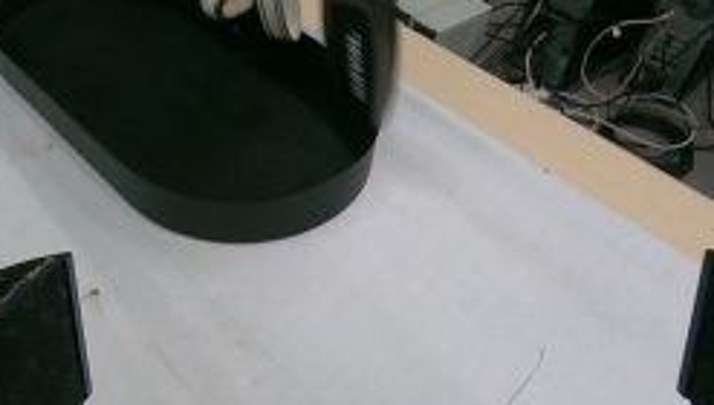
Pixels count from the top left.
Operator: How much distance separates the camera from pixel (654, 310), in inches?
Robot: 12.3 inches
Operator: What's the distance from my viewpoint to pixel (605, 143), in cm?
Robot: 43.6 centimeters
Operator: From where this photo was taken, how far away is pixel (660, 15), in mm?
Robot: 1525 millimeters
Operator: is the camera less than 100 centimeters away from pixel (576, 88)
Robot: Nope
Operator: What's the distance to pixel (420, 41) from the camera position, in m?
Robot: 0.504 meters
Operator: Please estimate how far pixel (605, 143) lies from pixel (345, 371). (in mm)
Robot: 265 millimeters
